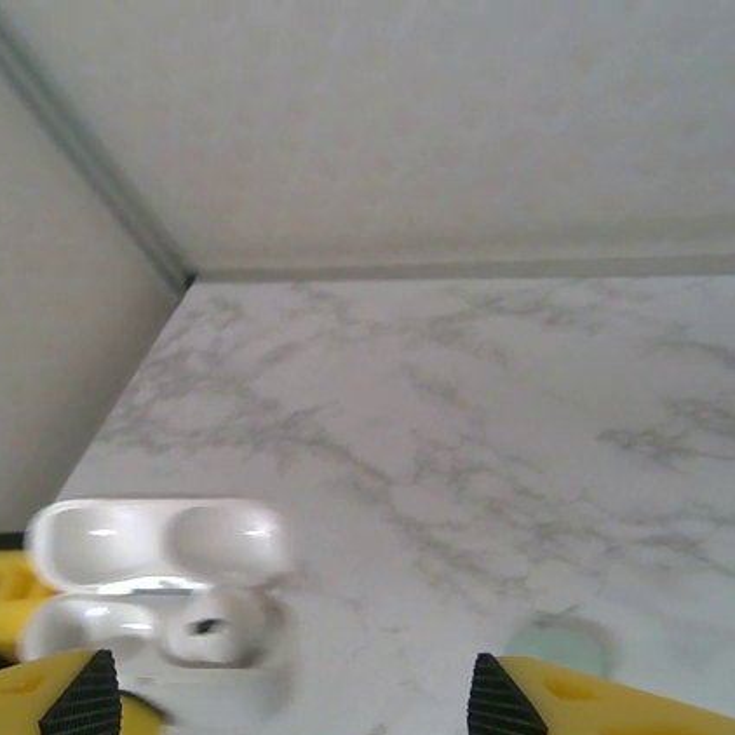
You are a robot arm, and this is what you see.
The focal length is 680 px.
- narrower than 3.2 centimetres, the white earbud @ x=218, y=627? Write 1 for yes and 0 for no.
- 1
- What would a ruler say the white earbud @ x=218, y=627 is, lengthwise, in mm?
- Approx. 21 millimetres.
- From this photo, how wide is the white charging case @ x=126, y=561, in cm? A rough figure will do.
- Approx. 6 centimetres.
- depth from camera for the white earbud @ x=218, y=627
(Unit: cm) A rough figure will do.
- Approx. 14 centimetres.
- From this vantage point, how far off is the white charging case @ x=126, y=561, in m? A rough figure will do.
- Approx. 0.15 metres.
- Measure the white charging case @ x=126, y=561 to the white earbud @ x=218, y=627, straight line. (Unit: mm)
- Approx. 28 millimetres.
